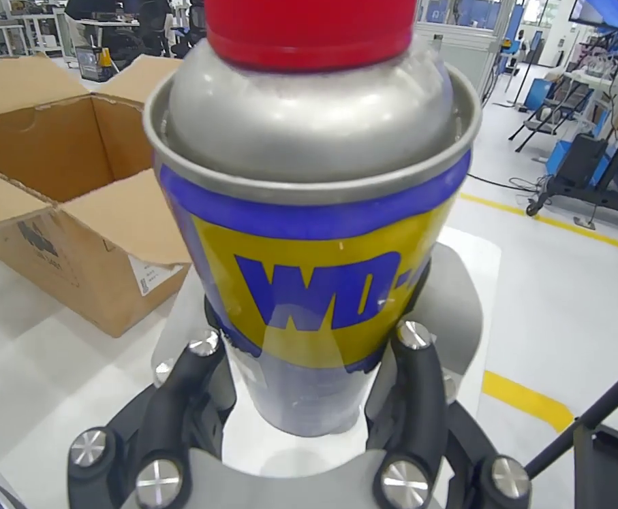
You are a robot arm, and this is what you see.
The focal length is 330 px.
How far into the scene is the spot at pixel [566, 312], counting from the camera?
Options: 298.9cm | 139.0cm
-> 139.0cm
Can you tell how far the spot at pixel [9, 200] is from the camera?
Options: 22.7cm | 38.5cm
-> 22.7cm
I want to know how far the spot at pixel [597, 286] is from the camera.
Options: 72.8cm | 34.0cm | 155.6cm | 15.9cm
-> 155.6cm
